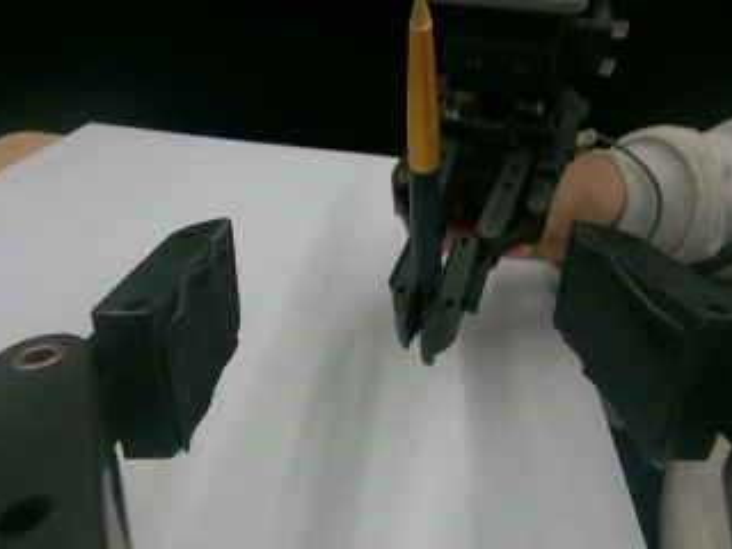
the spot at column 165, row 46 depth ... 39 inches
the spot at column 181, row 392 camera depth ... 3 inches
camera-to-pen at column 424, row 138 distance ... 5 inches
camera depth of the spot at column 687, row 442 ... 3 inches
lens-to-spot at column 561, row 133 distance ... 8 inches
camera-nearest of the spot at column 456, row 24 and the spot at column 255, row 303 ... the spot at column 456, row 24
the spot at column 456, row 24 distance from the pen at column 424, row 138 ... 4 inches
